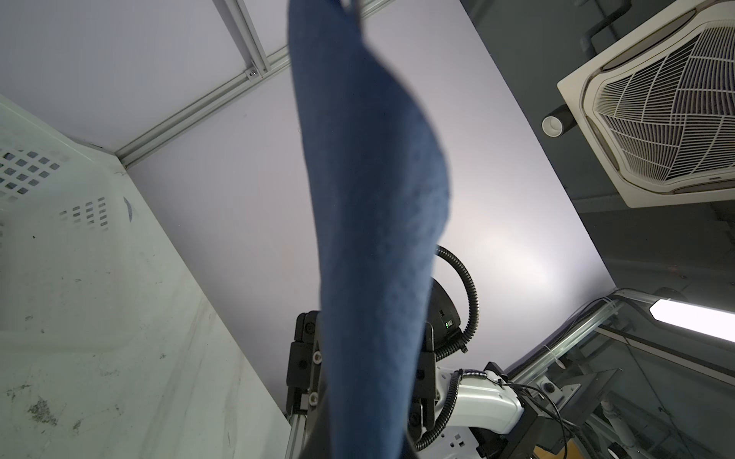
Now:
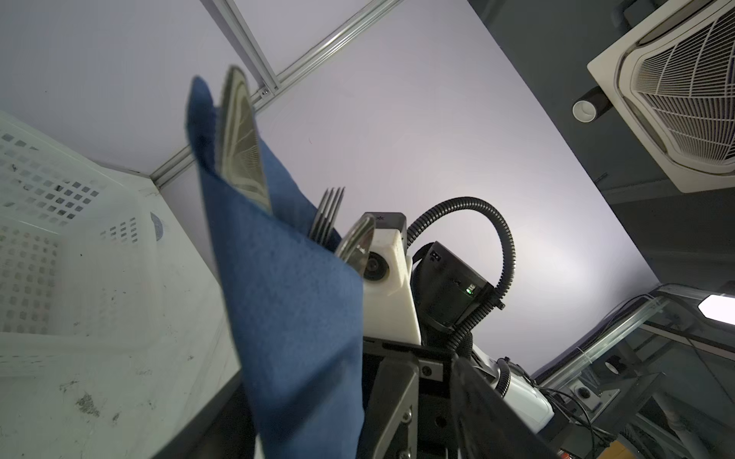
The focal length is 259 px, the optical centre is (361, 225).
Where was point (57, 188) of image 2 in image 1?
[7, 156]
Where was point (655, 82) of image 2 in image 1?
[614, 105]
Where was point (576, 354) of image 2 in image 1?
[544, 352]
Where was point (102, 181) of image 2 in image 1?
[65, 152]
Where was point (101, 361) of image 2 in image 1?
[59, 360]
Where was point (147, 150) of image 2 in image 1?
[114, 123]
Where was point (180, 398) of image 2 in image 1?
[152, 401]
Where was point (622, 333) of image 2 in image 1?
[583, 333]
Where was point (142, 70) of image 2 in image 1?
[116, 31]
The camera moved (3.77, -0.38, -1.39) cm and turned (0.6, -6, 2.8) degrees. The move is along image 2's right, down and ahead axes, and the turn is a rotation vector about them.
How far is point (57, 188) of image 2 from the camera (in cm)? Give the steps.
Same point in image 1: (7, 156)
Lens distortion: small
Without the rotation = (7, 156) rotated by (-0.6, 6, -2.8) degrees = (74, 182)
Shift in x = 74 - 57 = 17 px
Pixels from centre = 74 - 361 = -287 px
Depth = (focal length * move right - pixels from centre * move ahead) / shift = (259 * 3.77 - (-287) * (-1.39)) / 17 = (976.43 - 398.93) / 17 = 577.5 / 17 = 34.0 cm
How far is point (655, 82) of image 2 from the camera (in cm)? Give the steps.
Same point in image 1: (614, 105)
Lens distortion: small, but non-square pixels can throw off triangulation
Depth by eye ≈ 139.7 cm
